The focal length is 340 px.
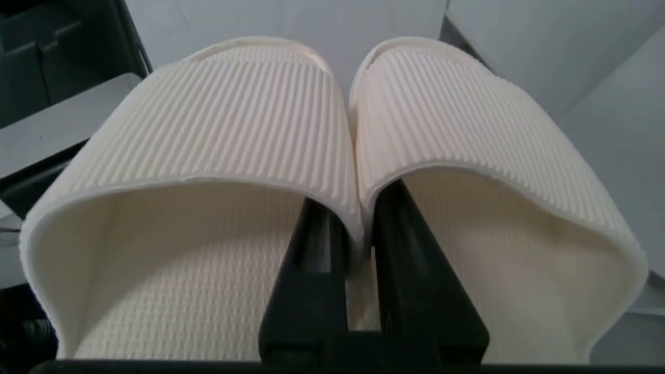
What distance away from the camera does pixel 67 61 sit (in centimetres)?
34.5

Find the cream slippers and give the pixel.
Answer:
(208, 145)

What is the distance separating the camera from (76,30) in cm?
35.6

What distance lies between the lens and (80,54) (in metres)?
0.349

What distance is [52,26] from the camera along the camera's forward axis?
0.357 m
